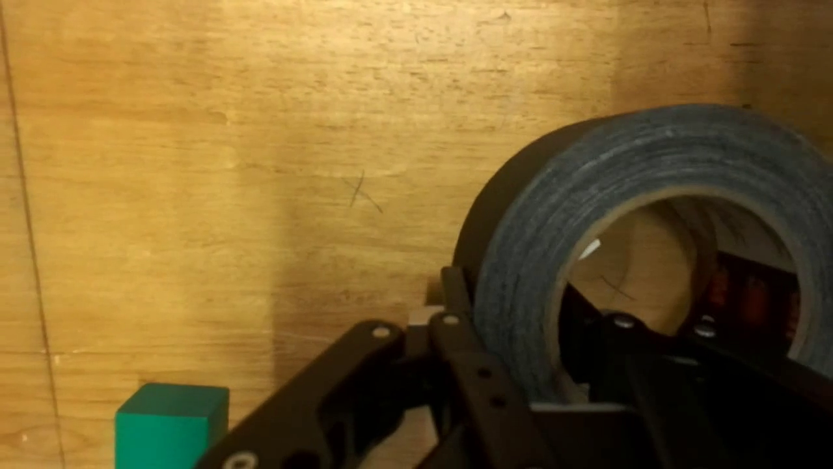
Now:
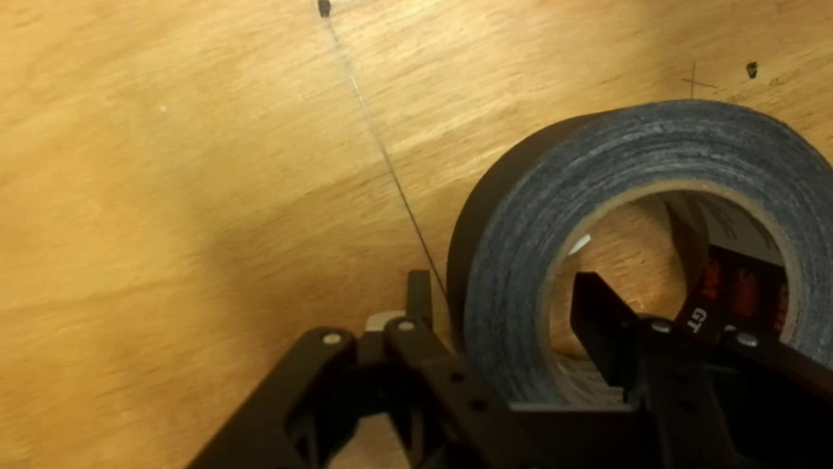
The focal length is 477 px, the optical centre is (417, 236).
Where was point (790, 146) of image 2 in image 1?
moved
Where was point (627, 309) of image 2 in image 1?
on the gripper
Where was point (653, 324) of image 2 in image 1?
on the gripper
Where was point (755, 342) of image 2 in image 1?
on the gripper
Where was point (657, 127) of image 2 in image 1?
moved
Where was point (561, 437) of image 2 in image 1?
on the gripper
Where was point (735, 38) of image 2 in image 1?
out of view
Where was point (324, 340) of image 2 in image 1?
on the gripper
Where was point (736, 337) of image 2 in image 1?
on the gripper
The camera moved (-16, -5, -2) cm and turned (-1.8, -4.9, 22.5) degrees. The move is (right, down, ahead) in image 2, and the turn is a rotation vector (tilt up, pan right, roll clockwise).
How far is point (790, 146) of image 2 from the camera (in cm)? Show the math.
Same point in image 1: it moved, so can't triangulate
Depth by eye ≈ 13.3 cm
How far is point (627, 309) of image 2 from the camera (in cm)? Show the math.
Same point in image 1: it moves with the camera, so can't triangulate
Depth by eye ≈ 13.8 cm
